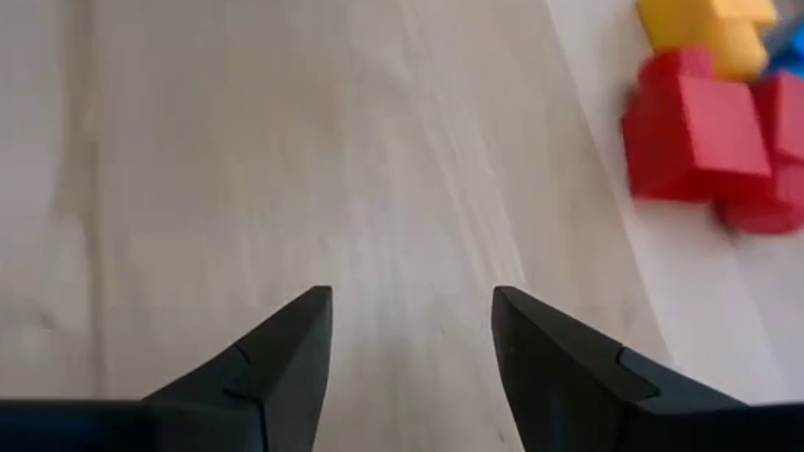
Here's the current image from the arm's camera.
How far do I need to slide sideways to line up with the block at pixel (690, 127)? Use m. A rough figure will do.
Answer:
right by 0.10 m
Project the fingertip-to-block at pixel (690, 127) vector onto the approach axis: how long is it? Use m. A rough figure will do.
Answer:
around 0.07 m
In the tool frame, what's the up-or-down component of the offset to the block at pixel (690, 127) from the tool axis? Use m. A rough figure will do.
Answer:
up by 0.03 m
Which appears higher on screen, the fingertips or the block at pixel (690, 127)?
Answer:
the block at pixel (690, 127)
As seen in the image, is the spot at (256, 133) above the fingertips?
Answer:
yes
